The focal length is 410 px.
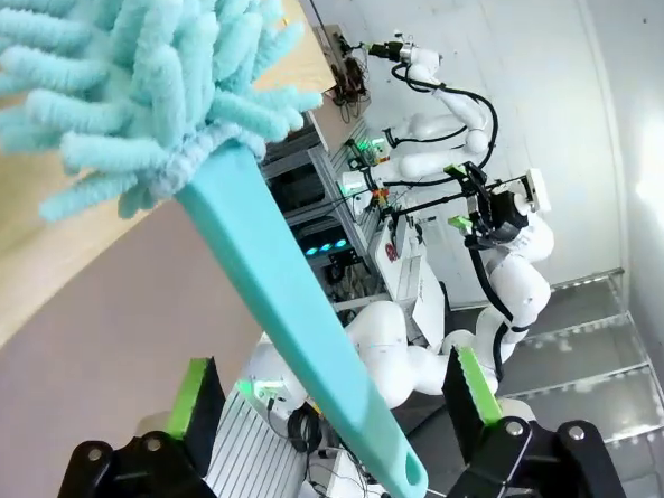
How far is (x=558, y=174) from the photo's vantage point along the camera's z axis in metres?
3.104

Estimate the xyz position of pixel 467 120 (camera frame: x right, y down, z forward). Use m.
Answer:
(0.600, -0.574, 1.683)

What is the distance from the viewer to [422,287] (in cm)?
217.3

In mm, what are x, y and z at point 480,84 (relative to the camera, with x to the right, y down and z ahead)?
(1184, -1319, 2927)

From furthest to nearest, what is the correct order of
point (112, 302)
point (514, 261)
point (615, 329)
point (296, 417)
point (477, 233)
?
point (615, 329) → point (296, 417) → point (514, 261) → point (477, 233) → point (112, 302)

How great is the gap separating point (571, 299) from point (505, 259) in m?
3.443

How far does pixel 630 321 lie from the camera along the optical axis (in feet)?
9.604

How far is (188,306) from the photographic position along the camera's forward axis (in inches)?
26.64

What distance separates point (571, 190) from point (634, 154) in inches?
29.33

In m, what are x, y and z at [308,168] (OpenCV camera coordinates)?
(-0.149, -0.510, 2.540)

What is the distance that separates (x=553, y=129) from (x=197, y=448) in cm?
352.6

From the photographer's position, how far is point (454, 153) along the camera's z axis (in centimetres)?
178.9

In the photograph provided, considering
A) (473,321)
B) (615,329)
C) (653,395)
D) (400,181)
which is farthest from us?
(473,321)

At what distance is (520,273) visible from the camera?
28.51 inches

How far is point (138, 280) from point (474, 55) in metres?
3.066

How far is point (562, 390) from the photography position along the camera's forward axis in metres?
2.777

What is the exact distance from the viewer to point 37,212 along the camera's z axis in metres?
0.151

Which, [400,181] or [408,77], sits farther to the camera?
[400,181]

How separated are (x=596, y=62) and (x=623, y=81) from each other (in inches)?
14.58

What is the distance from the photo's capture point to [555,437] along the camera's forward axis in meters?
0.087

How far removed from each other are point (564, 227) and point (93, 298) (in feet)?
12.425

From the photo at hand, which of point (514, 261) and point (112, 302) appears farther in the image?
point (514, 261)
